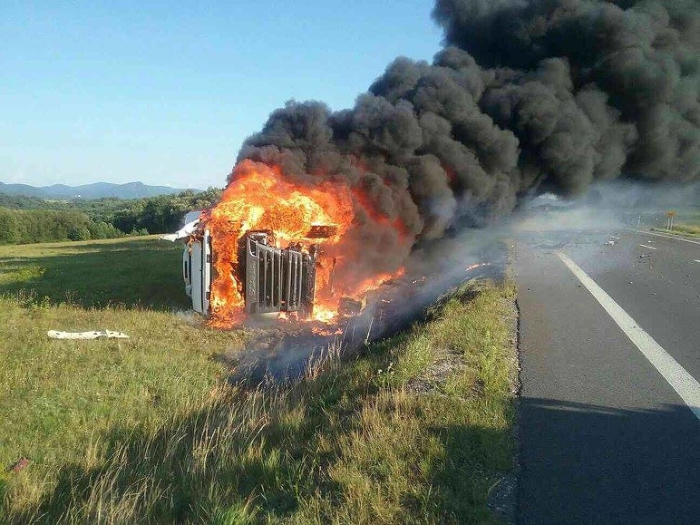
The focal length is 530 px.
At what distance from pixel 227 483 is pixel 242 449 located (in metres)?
0.68

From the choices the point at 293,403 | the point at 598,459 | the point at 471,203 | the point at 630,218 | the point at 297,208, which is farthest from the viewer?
the point at 630,218

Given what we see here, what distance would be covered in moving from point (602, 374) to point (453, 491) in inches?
129

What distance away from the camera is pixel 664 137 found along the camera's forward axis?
14133mm

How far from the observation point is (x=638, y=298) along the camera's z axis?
10898 mm

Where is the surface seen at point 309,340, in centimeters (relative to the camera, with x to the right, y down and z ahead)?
(-81, 156, 1070)

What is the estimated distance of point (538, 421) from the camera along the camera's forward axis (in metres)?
4.87

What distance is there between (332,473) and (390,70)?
11558mm

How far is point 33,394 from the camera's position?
7.13m

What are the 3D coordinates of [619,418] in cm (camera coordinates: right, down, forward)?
(252, 146, 498)

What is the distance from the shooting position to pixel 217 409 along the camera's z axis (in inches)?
296

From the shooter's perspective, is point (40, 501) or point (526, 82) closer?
point (40, 501)

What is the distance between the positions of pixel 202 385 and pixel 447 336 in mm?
3864

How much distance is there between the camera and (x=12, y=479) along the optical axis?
17.2ft

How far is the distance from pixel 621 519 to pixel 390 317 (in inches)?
324

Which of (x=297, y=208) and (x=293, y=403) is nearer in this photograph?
(x=293, y=403)

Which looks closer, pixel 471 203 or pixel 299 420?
pixel 299 420

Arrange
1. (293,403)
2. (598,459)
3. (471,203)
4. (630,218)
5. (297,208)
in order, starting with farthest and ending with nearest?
(630,218), (471,203), (297,208), (293,403), (598,459)

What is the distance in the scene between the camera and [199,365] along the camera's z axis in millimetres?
9070

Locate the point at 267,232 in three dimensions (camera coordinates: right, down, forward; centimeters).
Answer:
(-158, -56, 1016)

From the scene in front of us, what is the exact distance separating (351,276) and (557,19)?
935 cm

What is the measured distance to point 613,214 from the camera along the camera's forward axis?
27922 mm

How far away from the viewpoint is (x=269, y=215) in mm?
10297
